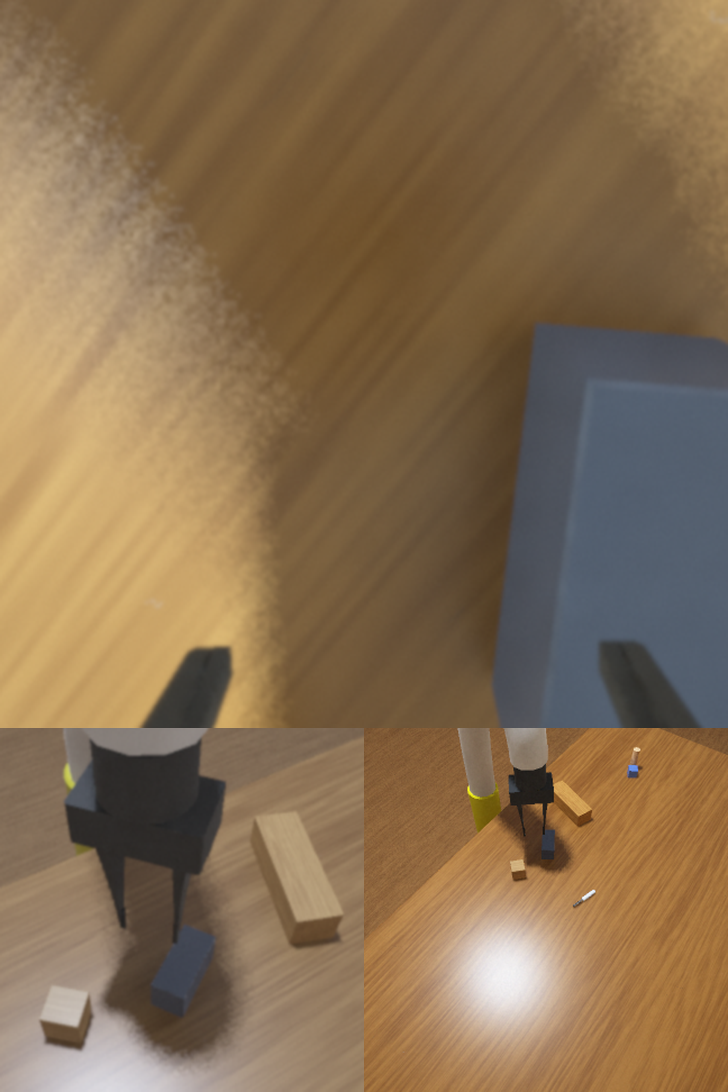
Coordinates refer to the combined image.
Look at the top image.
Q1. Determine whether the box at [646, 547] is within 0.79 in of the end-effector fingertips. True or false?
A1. false

